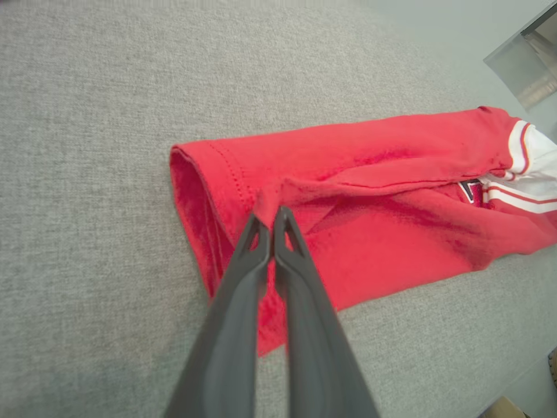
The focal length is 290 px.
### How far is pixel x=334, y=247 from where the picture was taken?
174 mm.

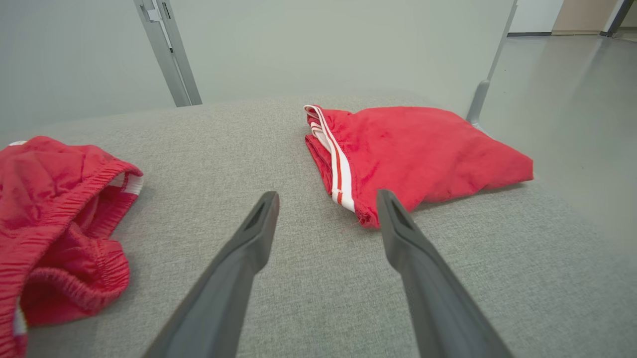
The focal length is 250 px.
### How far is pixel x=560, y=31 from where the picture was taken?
3264 mm.

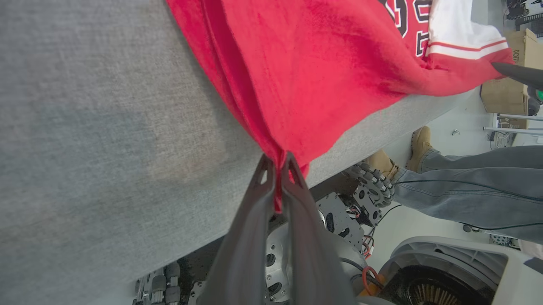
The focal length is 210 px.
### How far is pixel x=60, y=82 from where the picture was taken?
78 mm.

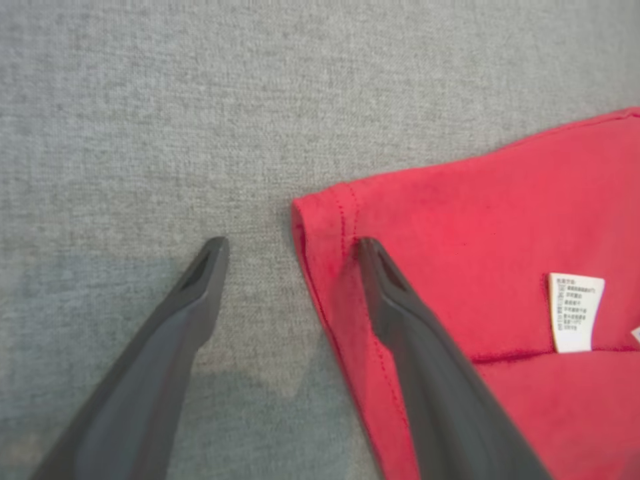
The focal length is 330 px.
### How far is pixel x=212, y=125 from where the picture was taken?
91 mm.

